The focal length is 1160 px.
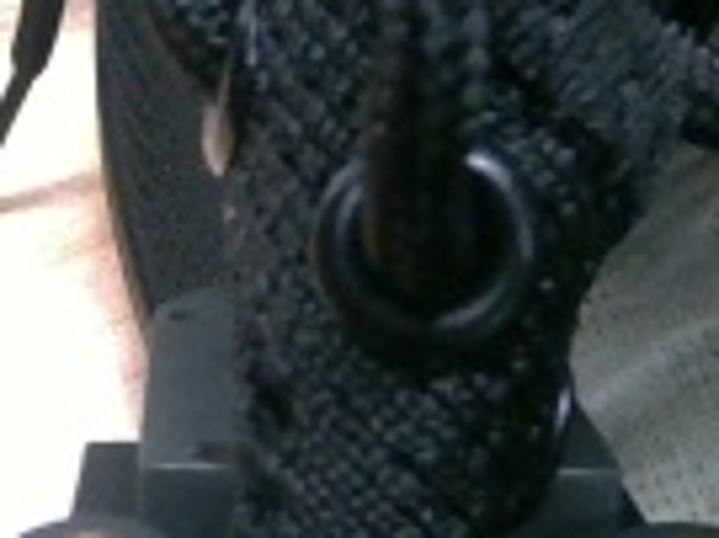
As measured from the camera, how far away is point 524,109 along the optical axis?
6.9 cm

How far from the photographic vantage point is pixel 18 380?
147 millimetres

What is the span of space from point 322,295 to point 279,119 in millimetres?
11

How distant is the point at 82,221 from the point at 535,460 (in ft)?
0.334

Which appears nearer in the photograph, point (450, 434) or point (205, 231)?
point (450, 434)

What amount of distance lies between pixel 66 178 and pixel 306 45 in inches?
3.89

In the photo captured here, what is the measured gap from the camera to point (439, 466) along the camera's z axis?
0.231ft

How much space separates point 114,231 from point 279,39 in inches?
3.51

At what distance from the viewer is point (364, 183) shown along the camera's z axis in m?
0.069

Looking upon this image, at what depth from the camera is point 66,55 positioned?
0.173 metres

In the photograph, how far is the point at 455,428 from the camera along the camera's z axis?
2.78 inches

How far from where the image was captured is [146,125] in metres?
0.142

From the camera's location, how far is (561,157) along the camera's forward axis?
0.229 ft

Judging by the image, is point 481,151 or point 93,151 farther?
point 93,151

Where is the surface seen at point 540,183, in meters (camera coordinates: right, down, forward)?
(0.010, -0.005, 0.070)

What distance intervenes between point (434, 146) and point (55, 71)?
11.8 cm

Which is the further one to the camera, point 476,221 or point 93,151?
point 93,151

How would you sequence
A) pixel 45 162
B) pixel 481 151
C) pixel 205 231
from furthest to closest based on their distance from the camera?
pixel 45 162, pixel 205 231, pixel 481 151

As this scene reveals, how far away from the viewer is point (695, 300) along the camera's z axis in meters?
0.159

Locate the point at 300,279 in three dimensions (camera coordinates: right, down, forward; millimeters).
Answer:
(-4, 1, 71)

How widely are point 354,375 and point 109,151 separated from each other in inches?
3.65

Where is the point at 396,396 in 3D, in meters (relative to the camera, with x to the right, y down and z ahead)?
(0.002, 0.008, 0.071)

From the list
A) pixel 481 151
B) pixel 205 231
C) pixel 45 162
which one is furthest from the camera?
pixel 45 162
